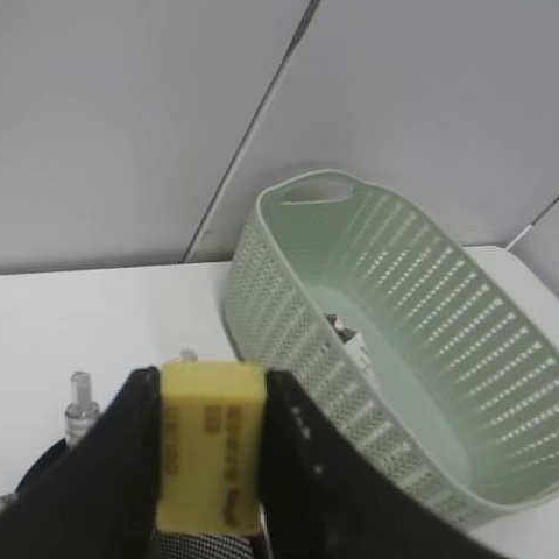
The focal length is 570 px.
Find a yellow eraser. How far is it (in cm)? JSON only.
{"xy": [210, 455], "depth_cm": 10.6}
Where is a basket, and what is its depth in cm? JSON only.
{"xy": [384, 351], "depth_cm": 41.4}
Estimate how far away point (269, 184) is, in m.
0.39
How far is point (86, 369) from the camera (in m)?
0.32
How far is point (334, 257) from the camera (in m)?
0.43
